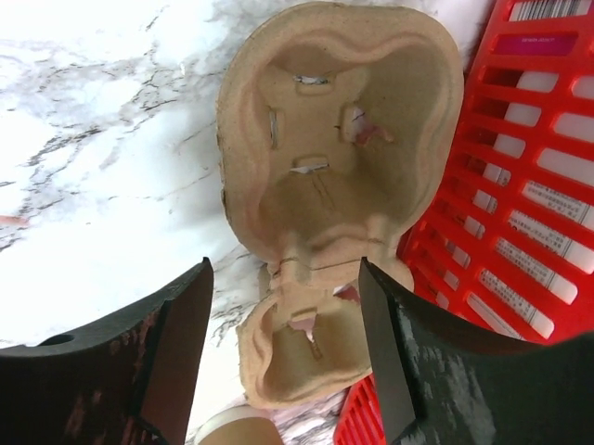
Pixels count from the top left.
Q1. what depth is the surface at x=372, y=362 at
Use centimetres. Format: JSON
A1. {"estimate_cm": 12.5}

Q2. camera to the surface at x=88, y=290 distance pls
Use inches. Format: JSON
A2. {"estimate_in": 7.2}

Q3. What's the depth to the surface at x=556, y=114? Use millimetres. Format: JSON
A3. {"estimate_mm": 148}

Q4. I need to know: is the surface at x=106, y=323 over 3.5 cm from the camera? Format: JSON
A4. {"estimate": true}

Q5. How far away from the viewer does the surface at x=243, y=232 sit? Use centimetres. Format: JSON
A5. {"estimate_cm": 14.7}

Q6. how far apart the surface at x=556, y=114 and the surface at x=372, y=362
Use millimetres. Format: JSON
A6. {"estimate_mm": 125}

